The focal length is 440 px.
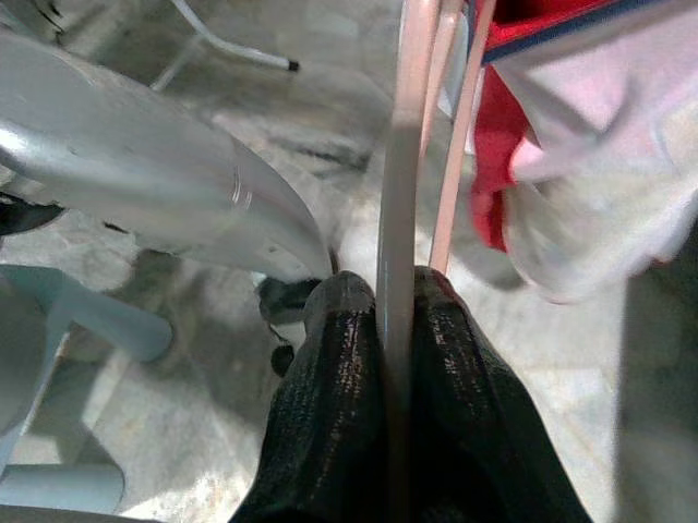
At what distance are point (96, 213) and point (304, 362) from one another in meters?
0.260

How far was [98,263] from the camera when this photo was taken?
90.1cm

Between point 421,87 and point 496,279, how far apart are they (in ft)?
2.554

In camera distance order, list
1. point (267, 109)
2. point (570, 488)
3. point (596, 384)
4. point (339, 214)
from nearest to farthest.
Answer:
point (570, 488)
point (596, 384)
point (339, 214)
point (267, 109)

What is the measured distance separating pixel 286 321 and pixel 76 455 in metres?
0.531

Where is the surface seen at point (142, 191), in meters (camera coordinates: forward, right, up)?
(0.266, -0.127, 0.041)

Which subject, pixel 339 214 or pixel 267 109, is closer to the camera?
pixel 339 214

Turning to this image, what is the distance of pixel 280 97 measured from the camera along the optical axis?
1084 millimetres

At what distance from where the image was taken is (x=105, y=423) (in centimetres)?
74.1

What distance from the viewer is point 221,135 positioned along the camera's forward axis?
31.7 centimetres

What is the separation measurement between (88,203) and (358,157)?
0.751 m

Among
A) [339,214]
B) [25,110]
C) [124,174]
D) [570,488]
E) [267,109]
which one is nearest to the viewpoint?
[570,488]

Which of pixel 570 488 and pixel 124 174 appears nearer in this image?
pixel 570 488

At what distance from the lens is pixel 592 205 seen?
0.972 ft

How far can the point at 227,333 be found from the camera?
79.9 centimetres

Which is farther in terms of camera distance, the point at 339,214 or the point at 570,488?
the point at 339,214

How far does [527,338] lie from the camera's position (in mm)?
758

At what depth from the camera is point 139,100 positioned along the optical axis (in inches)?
10.36

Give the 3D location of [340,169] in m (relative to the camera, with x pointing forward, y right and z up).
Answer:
(0.955, -0.021, 0.194)

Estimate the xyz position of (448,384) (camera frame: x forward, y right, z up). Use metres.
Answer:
(0.060, 0.013, -0.017)

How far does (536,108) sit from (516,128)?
53mm

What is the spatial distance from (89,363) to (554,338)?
0.831 metres

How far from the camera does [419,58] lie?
7.8cm
